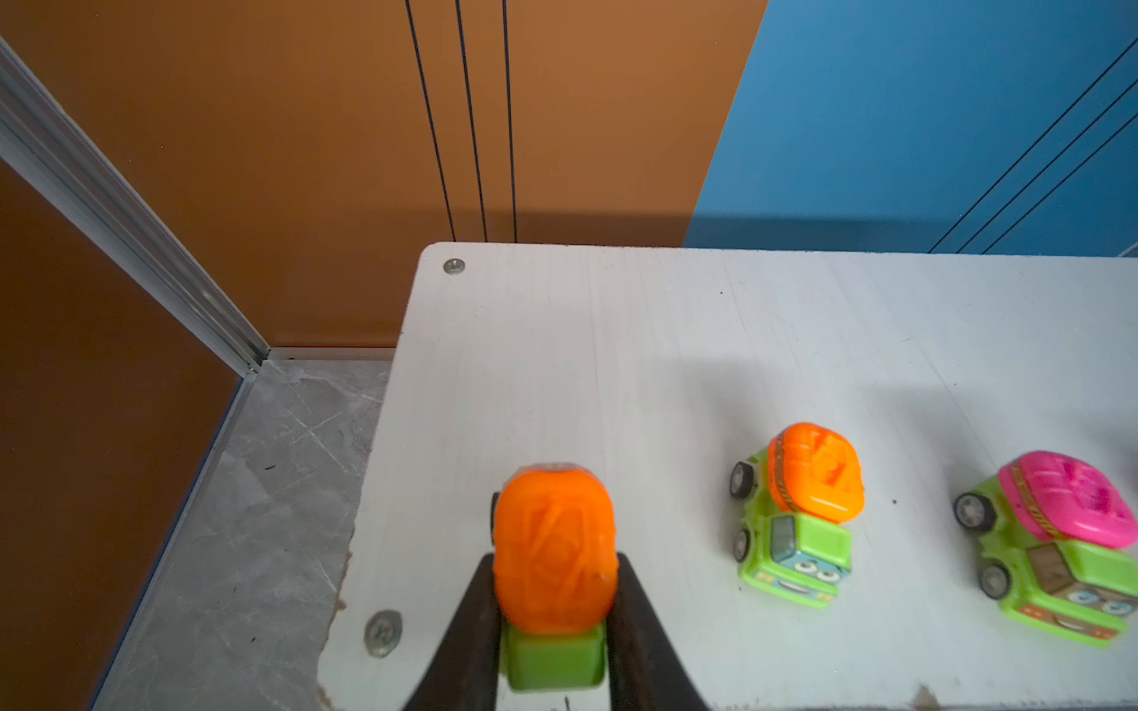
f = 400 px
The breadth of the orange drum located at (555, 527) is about 0.9 inches.
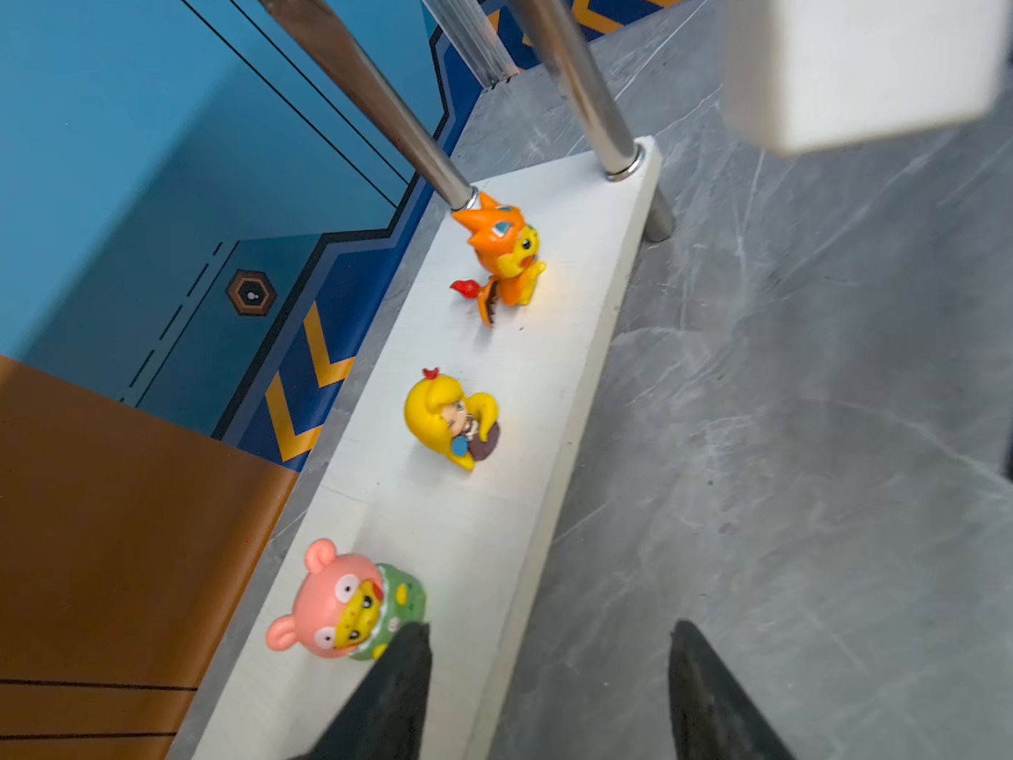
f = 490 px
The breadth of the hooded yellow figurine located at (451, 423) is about 1.2 inches.
